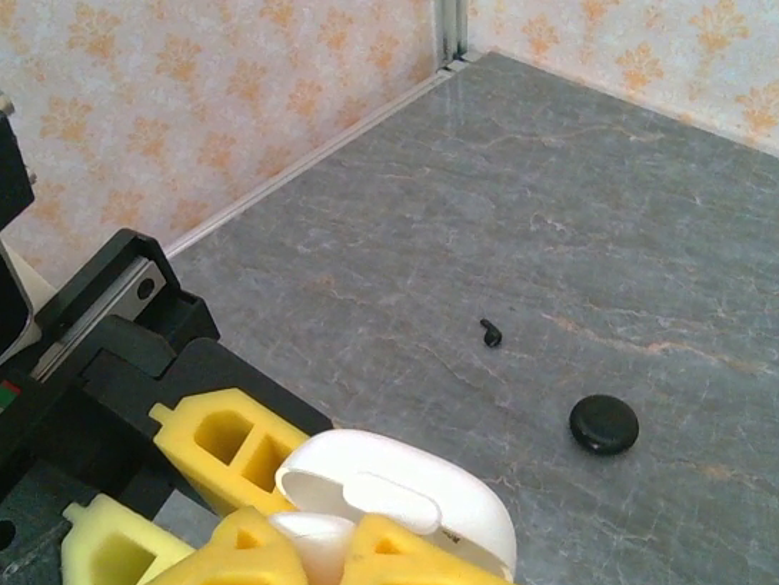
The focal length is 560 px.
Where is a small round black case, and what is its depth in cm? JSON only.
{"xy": [603, 424], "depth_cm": 42.5}
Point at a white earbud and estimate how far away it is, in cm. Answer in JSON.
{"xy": [323, 541], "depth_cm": 8.2}
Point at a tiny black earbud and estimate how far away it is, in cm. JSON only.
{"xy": [489, 333], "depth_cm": 50.8}
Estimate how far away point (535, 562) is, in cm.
39.6
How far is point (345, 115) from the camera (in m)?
0.818
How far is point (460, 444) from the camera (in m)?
0.459
